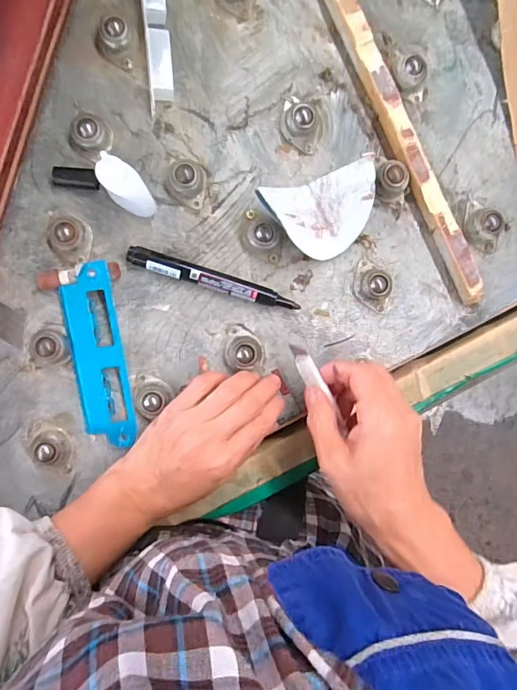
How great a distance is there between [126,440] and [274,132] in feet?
0.894

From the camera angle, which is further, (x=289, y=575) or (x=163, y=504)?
(x=163, y=504)

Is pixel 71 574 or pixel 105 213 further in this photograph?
pixel 105 213

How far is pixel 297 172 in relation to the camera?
13.93 inches

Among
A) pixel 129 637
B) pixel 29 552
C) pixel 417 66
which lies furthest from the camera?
pixel 417 66

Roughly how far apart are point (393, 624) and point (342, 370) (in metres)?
0.161

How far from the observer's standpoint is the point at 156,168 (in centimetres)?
34.4

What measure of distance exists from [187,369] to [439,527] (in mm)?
210

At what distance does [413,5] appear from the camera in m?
0.360

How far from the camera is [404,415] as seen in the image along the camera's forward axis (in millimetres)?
282

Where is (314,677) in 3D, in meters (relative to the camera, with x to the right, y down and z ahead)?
(0.020, 0.120, 0.158)

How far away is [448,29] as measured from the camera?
0.366 metres

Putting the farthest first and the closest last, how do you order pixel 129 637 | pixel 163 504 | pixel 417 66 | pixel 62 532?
pixel 417 66, pixel 163 504, pixel 62 532, pixel 129 637

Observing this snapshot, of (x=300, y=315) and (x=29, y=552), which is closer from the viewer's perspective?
(x=29, y=552)

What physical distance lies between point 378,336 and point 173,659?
10.85 inches

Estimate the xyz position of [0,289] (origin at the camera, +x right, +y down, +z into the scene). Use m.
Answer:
(-0.197, -0.042, 0.334)

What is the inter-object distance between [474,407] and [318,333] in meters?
1.149

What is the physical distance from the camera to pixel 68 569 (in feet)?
0.880

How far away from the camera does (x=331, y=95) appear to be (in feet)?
1.166

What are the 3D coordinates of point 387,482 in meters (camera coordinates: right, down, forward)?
(0.080, 0.086, 0.273)

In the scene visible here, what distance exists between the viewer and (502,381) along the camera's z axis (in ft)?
4.401

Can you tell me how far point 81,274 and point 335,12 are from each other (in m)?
0.286

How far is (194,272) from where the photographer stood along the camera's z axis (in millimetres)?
332
